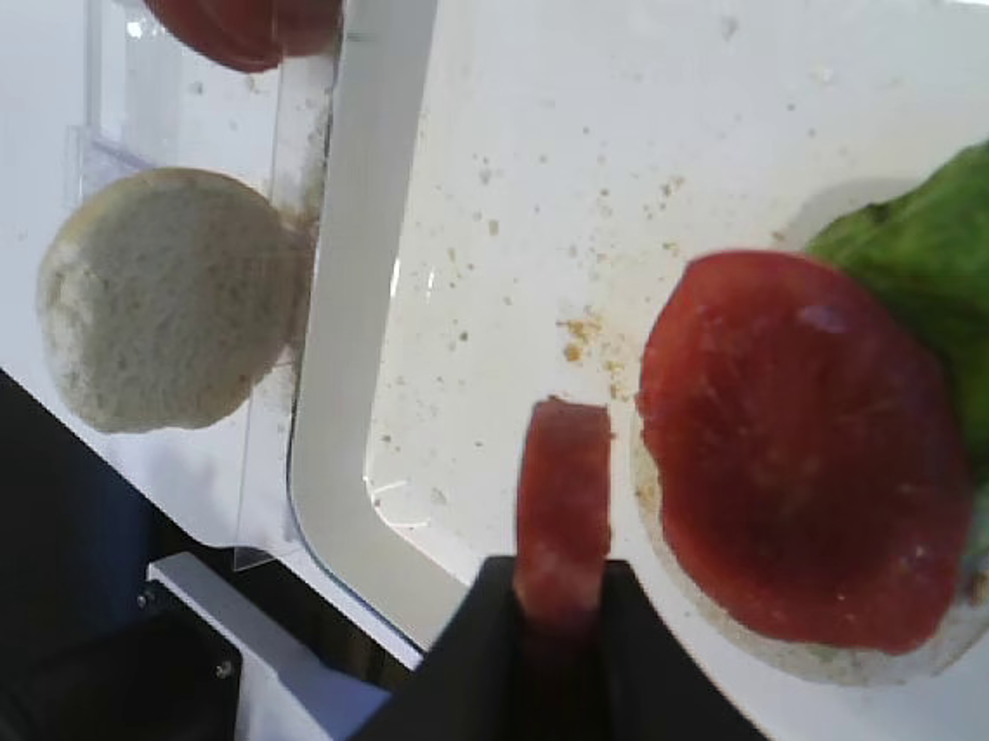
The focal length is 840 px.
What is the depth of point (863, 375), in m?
0.14
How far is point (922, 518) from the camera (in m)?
0.15
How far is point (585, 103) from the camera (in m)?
0.21
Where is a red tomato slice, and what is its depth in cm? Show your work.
Position in the image: (804, 438)
Opposite edges: (644, 429), (966, 469)
Span in the image = √((966 − 644)² + (469 − 429)²) = 324 px
True span ≈ 6.2 cm
Depth = focal length × true span / span in the image = 840 × 6.2 / 324 = 16.1 cm
